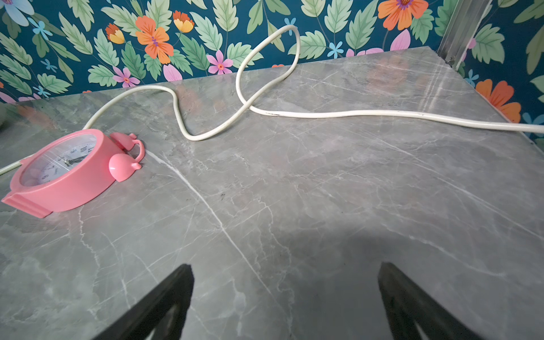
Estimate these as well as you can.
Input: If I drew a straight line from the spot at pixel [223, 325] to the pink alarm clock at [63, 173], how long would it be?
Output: 268 millimetres
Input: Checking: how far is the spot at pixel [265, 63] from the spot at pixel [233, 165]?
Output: 253 millimetres
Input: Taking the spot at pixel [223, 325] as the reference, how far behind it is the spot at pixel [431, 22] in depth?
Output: 186 millimetres
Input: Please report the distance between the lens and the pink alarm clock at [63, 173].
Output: 238 millimetres
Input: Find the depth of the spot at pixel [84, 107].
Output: 425 millimetres
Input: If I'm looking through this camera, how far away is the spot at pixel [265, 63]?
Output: 399 millimetres
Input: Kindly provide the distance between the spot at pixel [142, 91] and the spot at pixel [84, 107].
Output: 127 millimetres
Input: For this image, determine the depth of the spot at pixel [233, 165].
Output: 247 millimetres
